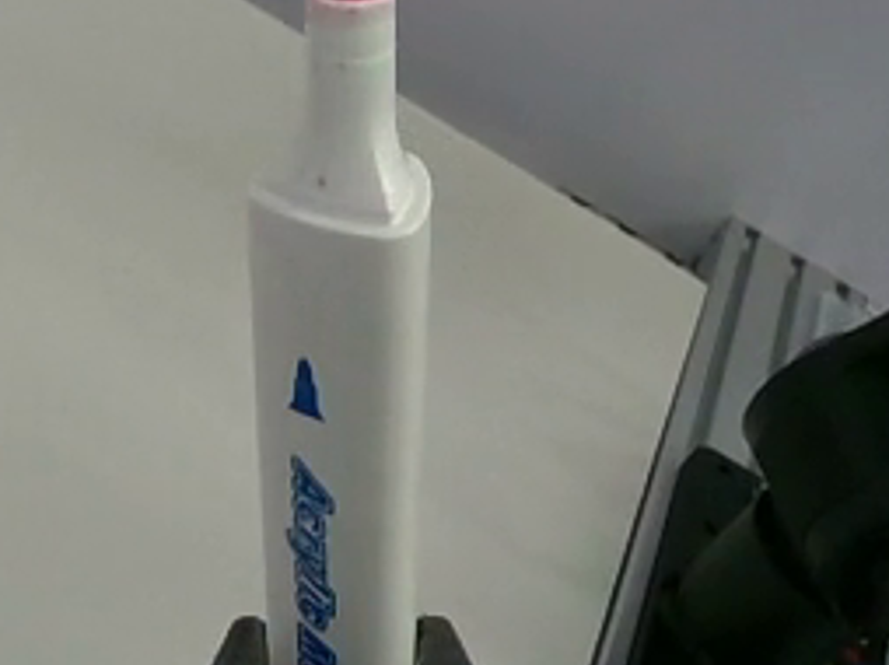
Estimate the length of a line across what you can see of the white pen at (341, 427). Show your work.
Real size ≈ 1.1 cm
Edges: (260, 427), (421, 427)
Size in the image = 421 − 260 = 161 px
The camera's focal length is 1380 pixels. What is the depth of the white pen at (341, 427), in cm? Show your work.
Depth = focal length × real size ÷ size in the image = 1380 × 1.1 ÷ 161 = 9.4 cm
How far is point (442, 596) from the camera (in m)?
0.500
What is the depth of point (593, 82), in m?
0.734
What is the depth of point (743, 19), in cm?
68.8
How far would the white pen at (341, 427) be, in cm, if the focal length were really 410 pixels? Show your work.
Depth = focal length × real size ÷ size in the image = 410 × 1.1 ÷ 161 = 2.8 cm
